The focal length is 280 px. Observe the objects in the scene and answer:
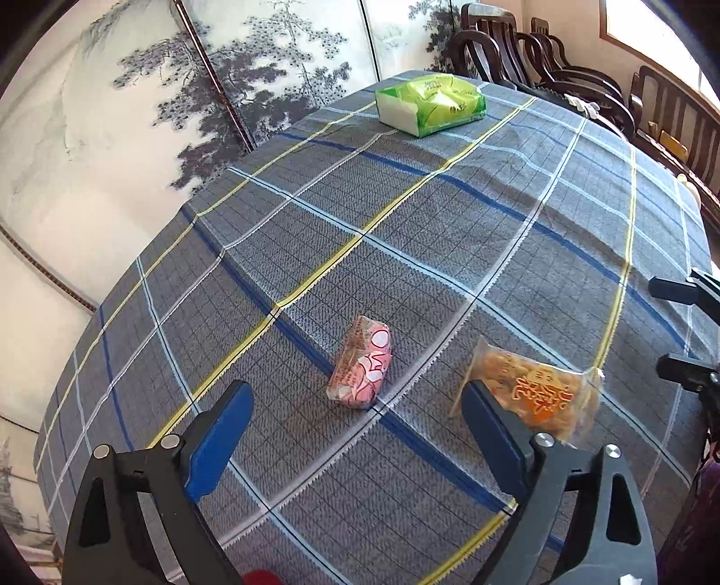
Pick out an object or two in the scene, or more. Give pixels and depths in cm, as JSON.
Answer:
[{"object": "green packet", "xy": [432, 104], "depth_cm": 26.6}, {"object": "orange snack", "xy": [536, 392], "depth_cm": 13.2}, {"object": "pink snack", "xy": [362, 380], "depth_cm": 14.7}, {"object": "worktop", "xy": [450, 225], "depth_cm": 22.5}]

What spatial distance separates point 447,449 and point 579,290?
161 mm

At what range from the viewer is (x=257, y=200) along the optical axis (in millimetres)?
301

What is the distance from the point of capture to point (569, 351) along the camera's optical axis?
15.3 cm

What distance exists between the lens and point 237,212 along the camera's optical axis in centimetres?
29.8

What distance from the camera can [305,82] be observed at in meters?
0.487

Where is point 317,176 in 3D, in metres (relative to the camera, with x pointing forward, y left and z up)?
(0.297, 0.047, 0.152)

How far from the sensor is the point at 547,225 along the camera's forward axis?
0.204 metres

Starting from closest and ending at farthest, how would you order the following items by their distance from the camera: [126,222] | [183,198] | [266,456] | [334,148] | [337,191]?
1. [266,456]
2. [337,191]
3. [334,148]
4. [126,222]
5. [183,198]

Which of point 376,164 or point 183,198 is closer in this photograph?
point 376,164

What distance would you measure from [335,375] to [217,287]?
0.166 metres

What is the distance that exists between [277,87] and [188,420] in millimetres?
630

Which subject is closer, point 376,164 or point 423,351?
point 423,351

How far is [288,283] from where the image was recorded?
227 mm

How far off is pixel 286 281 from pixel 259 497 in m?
0.172

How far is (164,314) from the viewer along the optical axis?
0.814 feet

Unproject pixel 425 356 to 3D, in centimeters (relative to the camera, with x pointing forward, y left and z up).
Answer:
(17.7, -4.4, -3.3)

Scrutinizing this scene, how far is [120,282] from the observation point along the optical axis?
1.006ft
